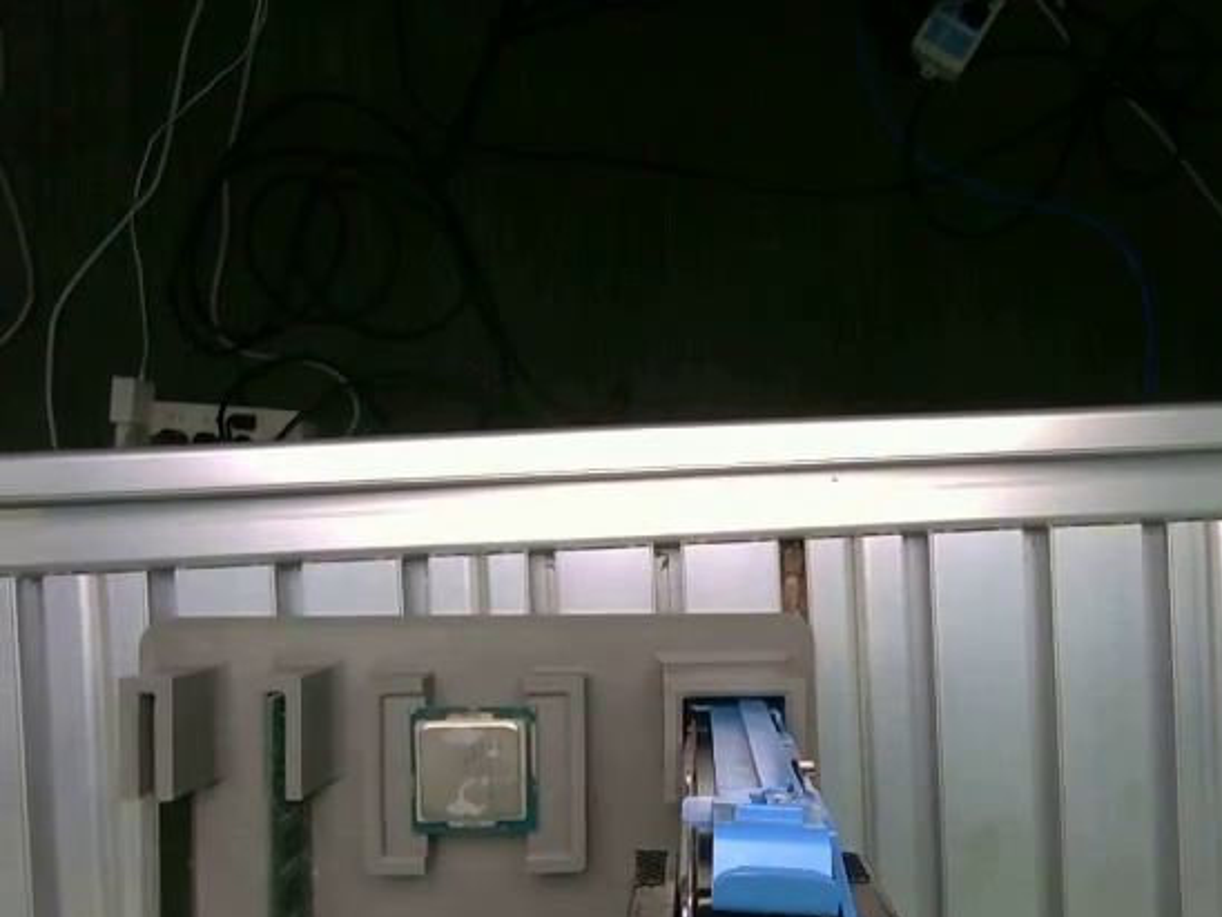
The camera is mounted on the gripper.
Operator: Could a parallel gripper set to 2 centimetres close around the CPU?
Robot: No.
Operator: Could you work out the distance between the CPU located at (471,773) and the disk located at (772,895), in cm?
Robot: 15.7
